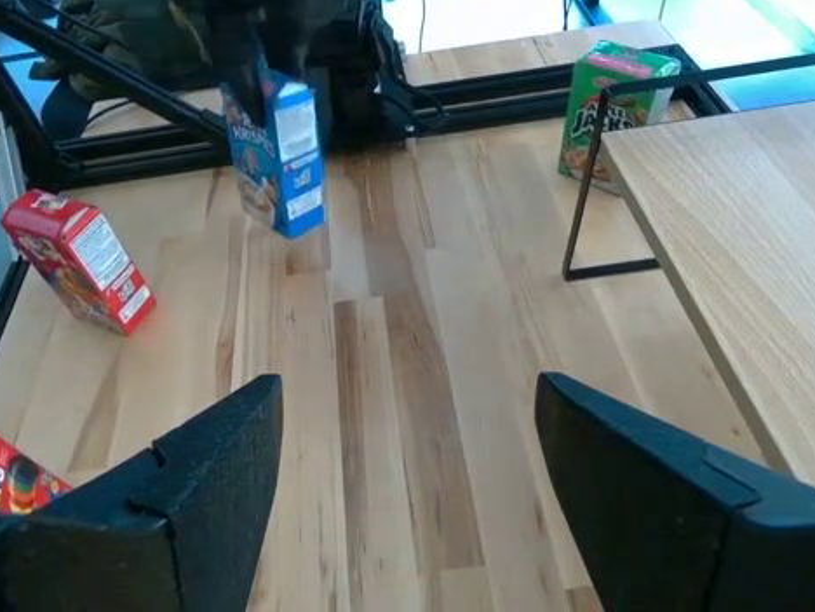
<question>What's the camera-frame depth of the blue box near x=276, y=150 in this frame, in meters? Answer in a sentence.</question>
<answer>From the lens, the blue box near x=276, y=150 is about 0.438 meters away.</answer>
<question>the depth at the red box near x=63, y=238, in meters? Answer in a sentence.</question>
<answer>The red box near x=63, y=238 is at a depth of 0.421 meters.</answer>
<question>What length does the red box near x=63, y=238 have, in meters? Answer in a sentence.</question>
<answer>Physically, the red box near x=63, y=238 is about 0.138 meters in length.</answer>
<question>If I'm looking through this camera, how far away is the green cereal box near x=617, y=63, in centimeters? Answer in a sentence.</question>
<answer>The distance from the camera to the green cereal box near x=617, y=63 is 47.0 centimeters.</answer>
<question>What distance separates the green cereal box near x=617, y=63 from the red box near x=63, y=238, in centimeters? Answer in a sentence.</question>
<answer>The distance from the green cereal box near x=617, y=63 to the red box near x=63, y=238 is 46.6 centimeters.</answer>
